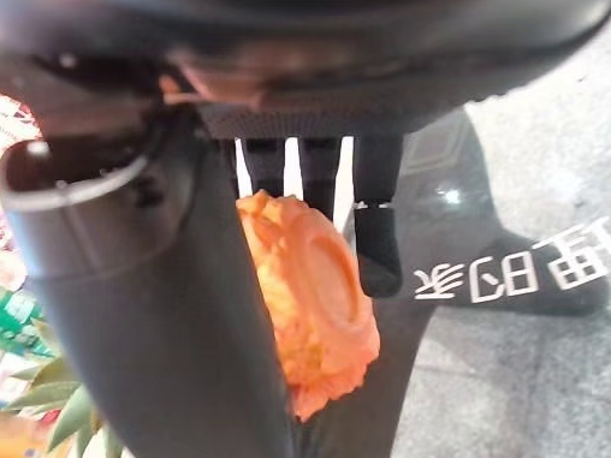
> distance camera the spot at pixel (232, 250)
Estimated at 6.7 cm.
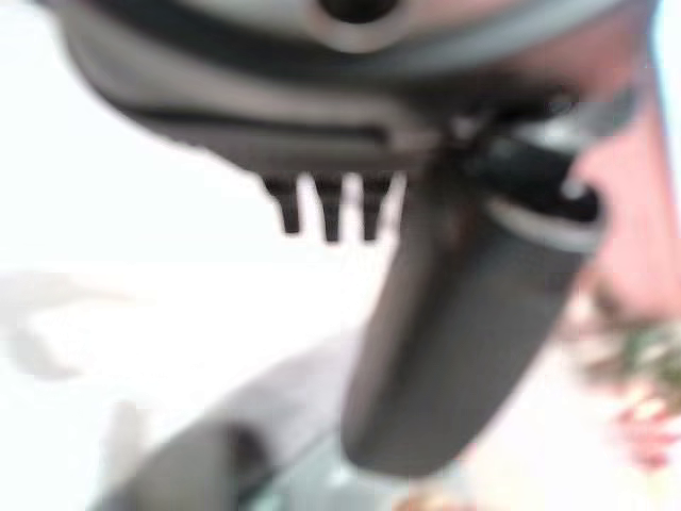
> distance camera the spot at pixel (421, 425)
Estimated at 9.2 cm.
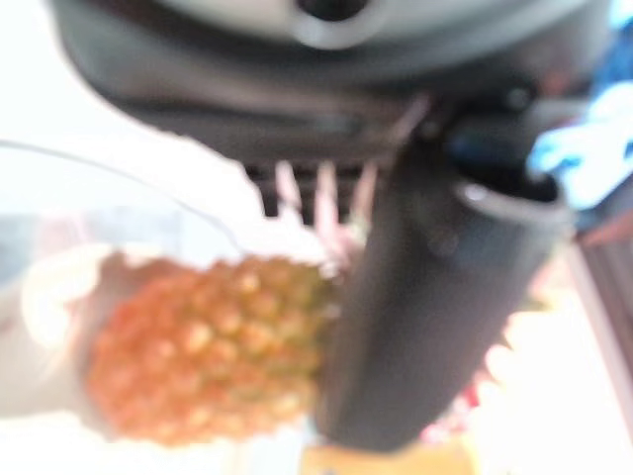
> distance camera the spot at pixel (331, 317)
Estimated at 15.0 cm.
